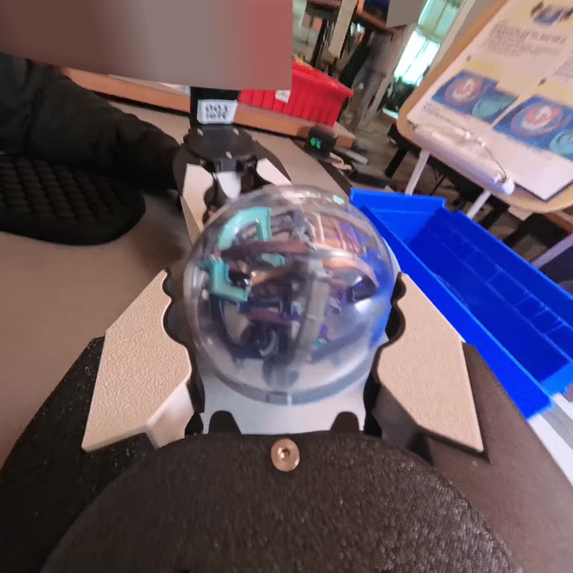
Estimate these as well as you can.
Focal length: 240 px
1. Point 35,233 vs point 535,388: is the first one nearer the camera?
No
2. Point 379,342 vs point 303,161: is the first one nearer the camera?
Yes
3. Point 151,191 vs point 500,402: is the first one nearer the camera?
No
